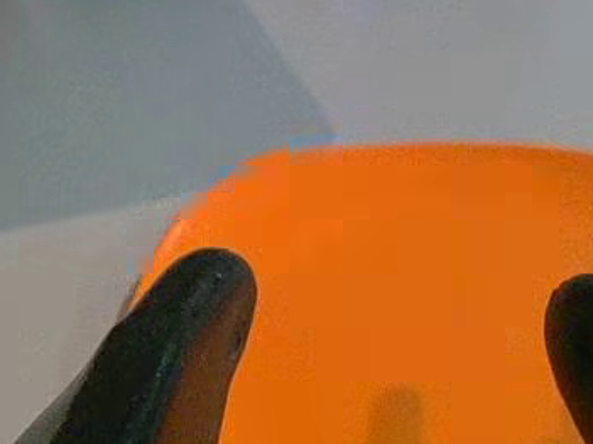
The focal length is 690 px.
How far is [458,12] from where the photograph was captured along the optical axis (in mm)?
476

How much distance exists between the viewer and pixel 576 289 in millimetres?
96

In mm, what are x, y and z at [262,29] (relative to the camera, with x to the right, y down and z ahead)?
(-23, -133, 482)

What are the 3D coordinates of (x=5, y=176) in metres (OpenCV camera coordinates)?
(-0.143, -0.022, 0.350)

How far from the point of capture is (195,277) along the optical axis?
0.310ft

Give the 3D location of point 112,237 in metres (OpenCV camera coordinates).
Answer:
(-0.078, 0.007, 0.297)

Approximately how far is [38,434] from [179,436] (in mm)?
13

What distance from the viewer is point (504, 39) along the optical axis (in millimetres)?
431

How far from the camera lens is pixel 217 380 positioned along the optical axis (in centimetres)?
8.7

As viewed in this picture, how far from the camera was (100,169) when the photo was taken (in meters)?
0.345

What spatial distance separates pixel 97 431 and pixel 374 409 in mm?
149

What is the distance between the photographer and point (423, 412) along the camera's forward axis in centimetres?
19.9

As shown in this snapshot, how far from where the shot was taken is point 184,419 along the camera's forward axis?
0.237 ft

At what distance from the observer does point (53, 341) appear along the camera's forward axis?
24.8 cm

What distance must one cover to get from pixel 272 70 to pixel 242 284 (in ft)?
1.111
